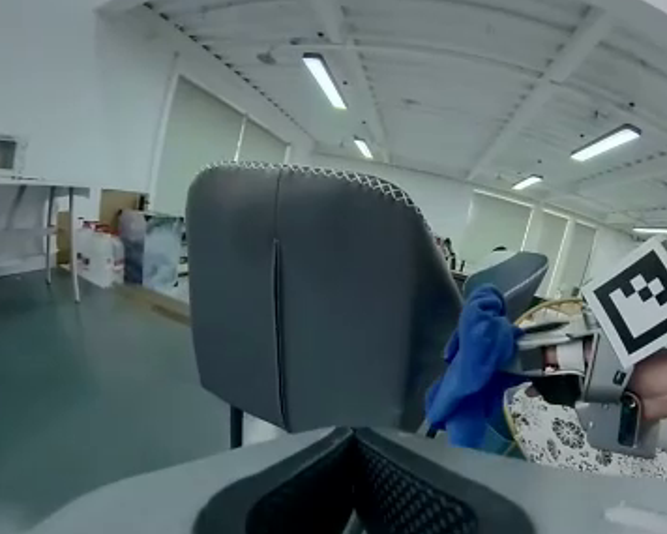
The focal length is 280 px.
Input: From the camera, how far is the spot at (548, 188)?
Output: Depth: 174.9 in.
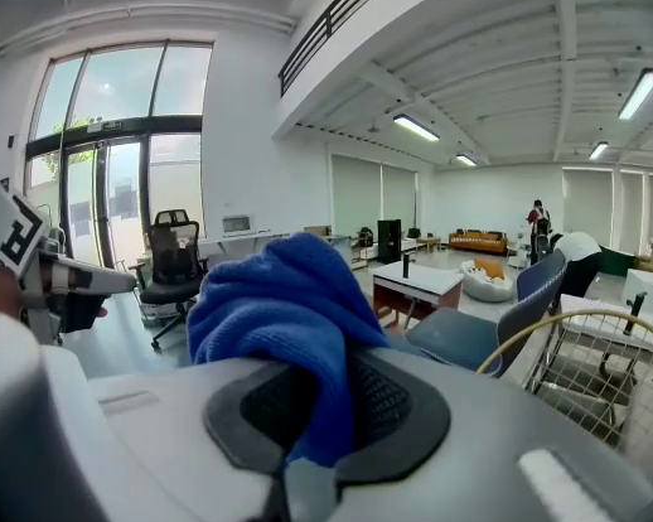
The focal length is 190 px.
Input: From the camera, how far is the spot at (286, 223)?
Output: Depth: 130.3 in.
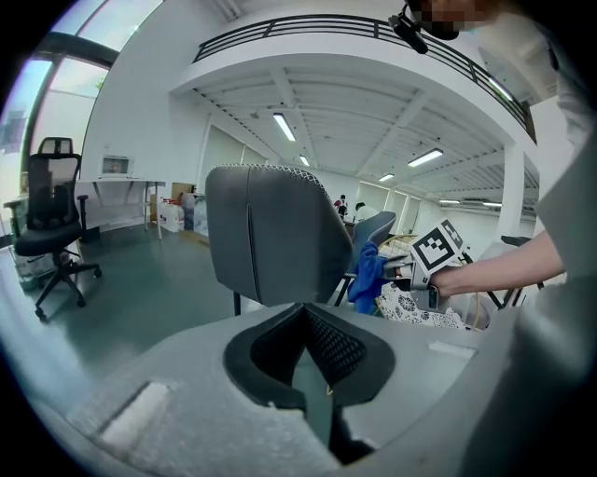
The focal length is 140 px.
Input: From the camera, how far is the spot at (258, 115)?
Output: Depth: 84.2 in.
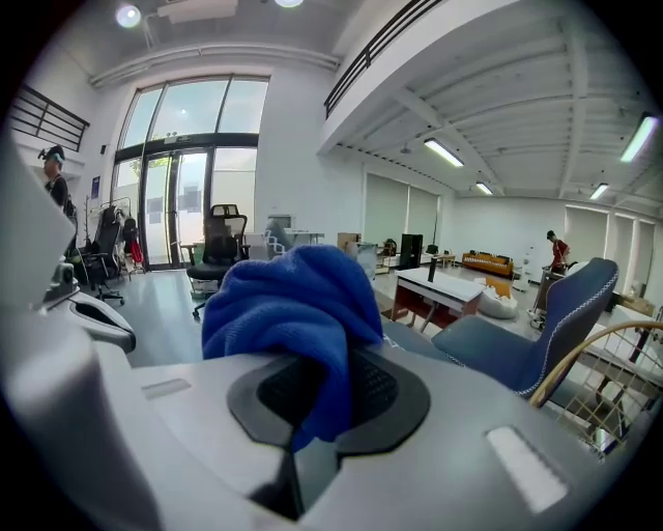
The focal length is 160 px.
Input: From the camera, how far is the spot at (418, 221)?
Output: Depth: 175.1 in.
